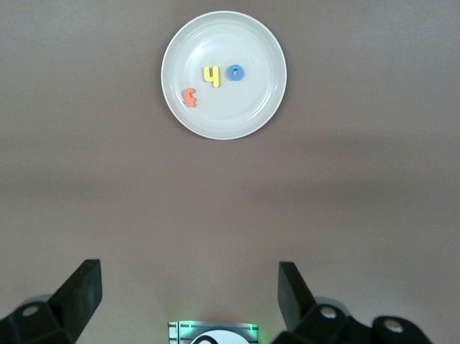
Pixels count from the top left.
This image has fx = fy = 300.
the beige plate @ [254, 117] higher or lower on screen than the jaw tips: Higher.
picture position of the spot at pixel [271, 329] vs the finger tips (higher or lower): Lower.
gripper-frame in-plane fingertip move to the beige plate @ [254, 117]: 85mm right / 87mm up.
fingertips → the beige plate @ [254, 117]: 374mm.
